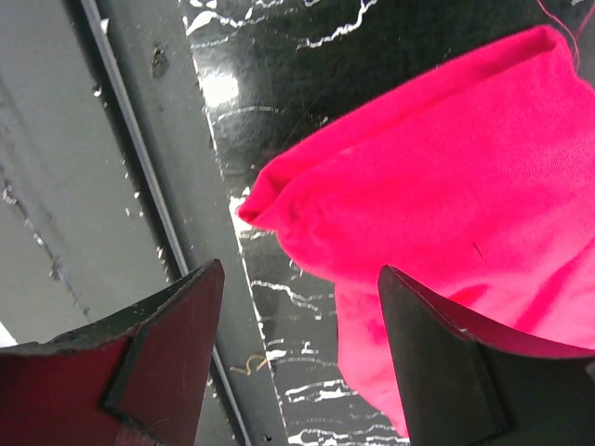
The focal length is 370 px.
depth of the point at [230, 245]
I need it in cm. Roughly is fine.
20cm
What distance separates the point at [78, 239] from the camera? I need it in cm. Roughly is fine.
19cm
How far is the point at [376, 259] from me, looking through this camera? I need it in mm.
175mm
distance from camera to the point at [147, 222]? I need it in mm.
187mm
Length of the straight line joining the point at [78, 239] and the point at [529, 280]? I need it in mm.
229mm
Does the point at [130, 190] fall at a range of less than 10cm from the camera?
No
